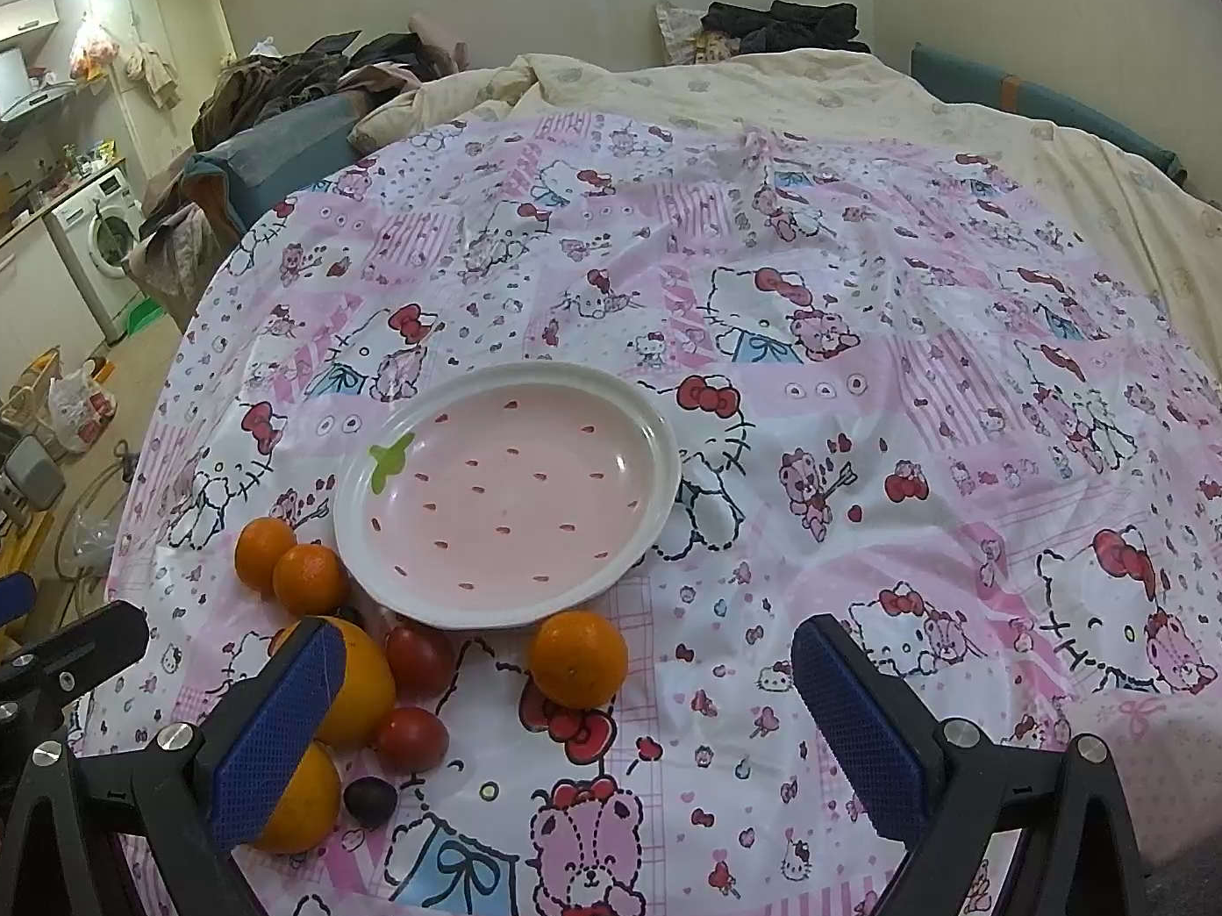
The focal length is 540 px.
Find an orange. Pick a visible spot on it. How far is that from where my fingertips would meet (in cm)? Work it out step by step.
Where the fingertips would meet: at (574, 618), depth: about 12.9 cm
Orange: at (579, 657), depth: about 21.4 cm
Ahead = object depth - fingertip depth = 21.4 - 12.9 = 8.5 cm
Right of the fingertips: about 0.3 cm
Down from the fingertips: about 4.1 cm
Total distance = sqrt(ahead^2 + right^2 + down^2) = sqrt(8.5^2 + 0.3^2 + 4.1^2) = 9.4 cm
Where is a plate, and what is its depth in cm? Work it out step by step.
Pixel: (515, 487)
Edge pixels: (343, 559), (671, 430)
Size in pixels = sqrt((671 - 343)^2 + (559 - 430)^2) = 352 px
Physical size: about 19.6 cm
Distance = focal length * physical size / size in pixels = 540 * 19.6 / 352 = 30.1 cm
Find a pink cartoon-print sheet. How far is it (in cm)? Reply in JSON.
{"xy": [939, 432], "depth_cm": 28.4}
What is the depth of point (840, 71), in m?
0.88
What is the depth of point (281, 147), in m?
0.53
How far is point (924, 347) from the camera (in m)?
0.33
